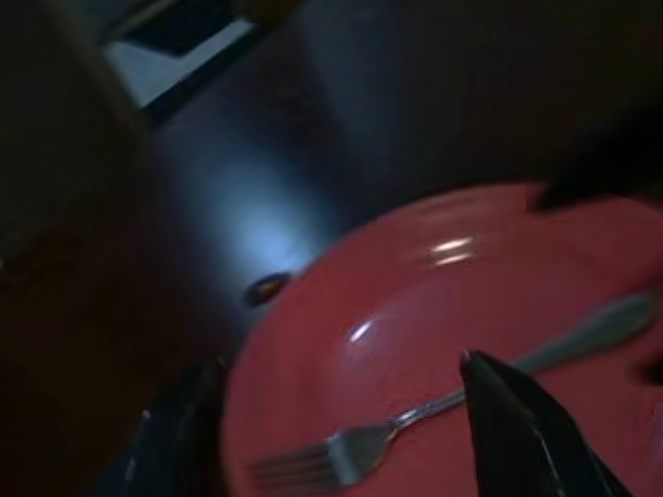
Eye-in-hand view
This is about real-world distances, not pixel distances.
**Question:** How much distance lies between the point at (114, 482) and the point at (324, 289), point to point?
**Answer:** 9.1 inches

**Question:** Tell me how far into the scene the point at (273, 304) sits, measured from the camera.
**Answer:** 11.6 inches

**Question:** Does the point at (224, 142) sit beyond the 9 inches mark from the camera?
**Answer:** yes

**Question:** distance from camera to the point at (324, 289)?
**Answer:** 11.9 inches

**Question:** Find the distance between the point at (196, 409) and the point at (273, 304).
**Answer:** 8.1 inches

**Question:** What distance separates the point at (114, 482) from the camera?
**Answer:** 2.9 inches

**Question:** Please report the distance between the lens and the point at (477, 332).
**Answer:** 10.5 inches

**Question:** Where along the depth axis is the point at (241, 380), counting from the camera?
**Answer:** 10.6 inches

